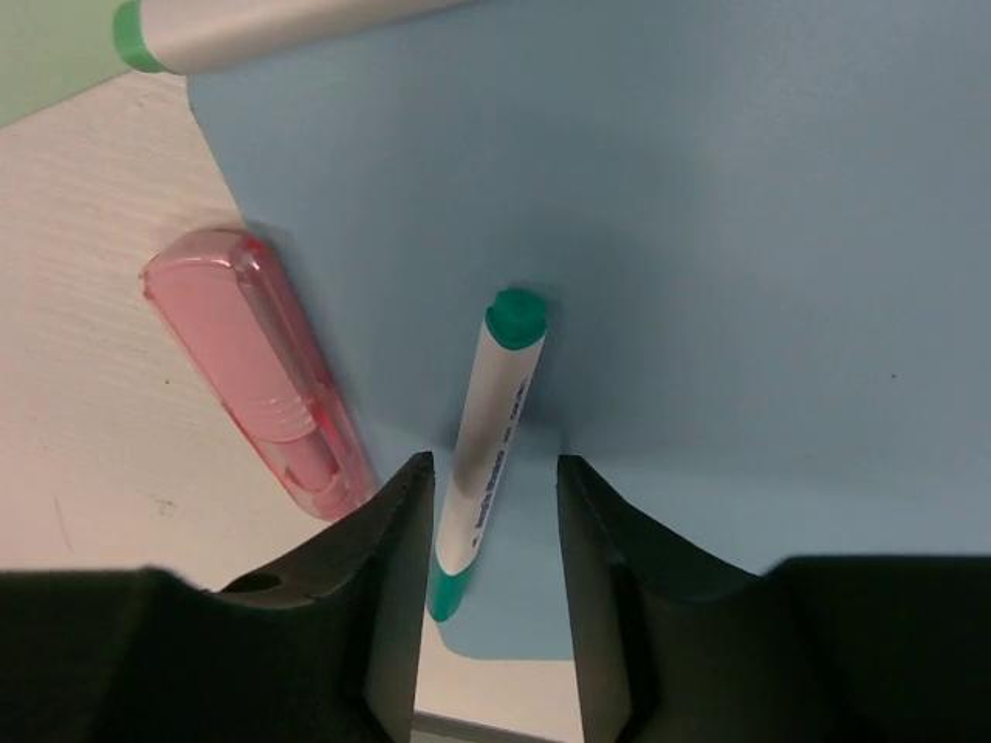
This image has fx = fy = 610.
Prompt: Would the blue sheet located at (737, 189) remain out ahead of the end effector after it moves 3 centimetres forward?
Response: no

Prompt: How far should the hand move laterally to line up with the blue sheet located at (737, 189)? Round it. Say it as you would aloud.
Response: four centimetres to the right

Prompt: Please report the distance between the fingertips and the green cap located at (517, 313). Round it. Say it as you would aloud.
Response: five centimetres

